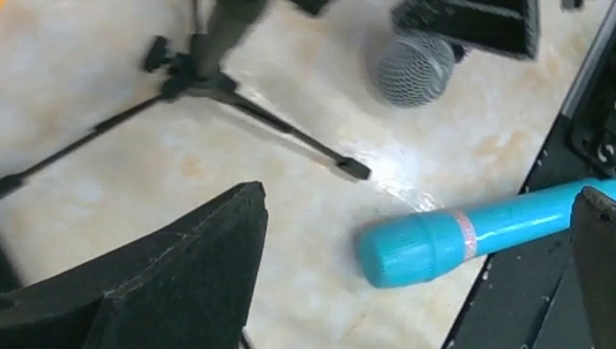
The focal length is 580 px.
What is the true 3D distance from the spot at pixel [46, 30] to the spot at pixel [158, 96]? Give it in centimeters. Format: JSON
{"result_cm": 7.0}

Depth of the spot at pixel [46, 30] from the viewer? Give it in centimeters. Format: JSON
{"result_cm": 35.1}

What is the direct line distance between the spot at pixel [231, 178] and the spot at pixel [53, 68]? Give it in centimeters. Format: JSON
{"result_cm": 11.6}

Is it more than 60 centimetres from the camera to the spot at pixel [120, 197]? Format: JSON
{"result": false}

